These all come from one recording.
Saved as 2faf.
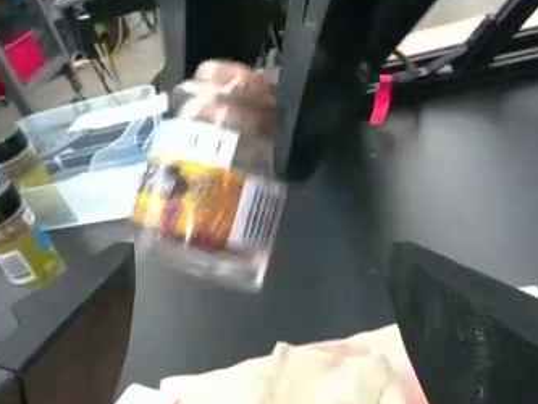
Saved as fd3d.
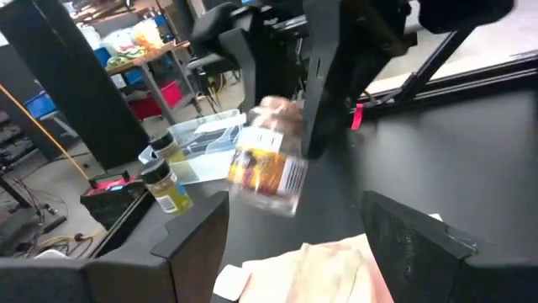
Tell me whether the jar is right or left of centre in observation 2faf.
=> left
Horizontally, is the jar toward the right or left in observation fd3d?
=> left
